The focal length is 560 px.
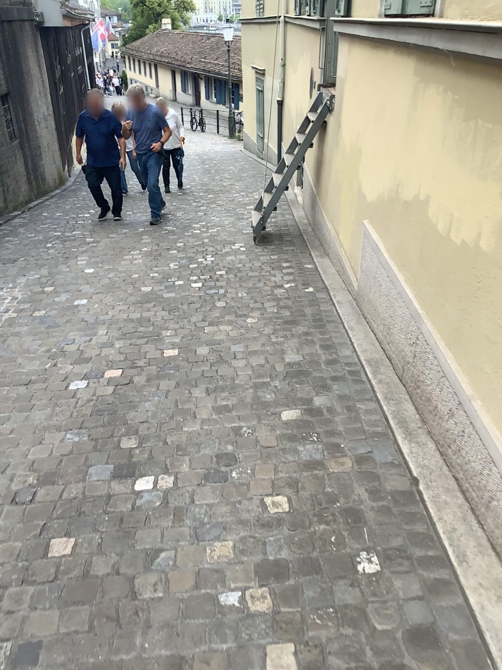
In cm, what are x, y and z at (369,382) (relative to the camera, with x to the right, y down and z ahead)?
(61, 28, 289)

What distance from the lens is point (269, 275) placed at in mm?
4754

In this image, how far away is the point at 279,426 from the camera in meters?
2.58

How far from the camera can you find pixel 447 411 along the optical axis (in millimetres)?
2041

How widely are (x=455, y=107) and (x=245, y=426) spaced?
5.19ft

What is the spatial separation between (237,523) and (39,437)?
111cm

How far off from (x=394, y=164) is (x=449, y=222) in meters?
0.88

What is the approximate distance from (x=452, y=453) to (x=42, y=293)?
359cm

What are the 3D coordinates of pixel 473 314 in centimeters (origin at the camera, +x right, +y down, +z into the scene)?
(78, -5, 195)

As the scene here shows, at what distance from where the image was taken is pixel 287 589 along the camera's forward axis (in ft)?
5.64

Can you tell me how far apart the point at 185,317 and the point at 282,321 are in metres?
0.69

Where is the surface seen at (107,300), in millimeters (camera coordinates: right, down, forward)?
(-1098, -205, 4293)

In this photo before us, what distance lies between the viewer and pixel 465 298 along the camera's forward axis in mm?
1999

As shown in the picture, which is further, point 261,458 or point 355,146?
point 355,146

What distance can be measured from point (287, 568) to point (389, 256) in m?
1.76

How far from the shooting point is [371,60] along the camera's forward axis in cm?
338

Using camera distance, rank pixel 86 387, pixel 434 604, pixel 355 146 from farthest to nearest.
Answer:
pixel 355 146
pixel 86 387
pixel 434 604

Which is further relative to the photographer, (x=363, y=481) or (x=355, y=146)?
(x=355, y=146)

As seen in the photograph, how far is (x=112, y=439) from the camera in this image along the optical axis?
2543mm

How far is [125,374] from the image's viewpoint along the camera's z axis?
314cm

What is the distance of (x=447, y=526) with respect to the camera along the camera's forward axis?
74.4 inches

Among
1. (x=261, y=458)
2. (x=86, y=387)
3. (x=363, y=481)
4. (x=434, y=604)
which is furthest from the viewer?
(x=86, y=387)

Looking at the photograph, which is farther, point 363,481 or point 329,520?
point 363,481
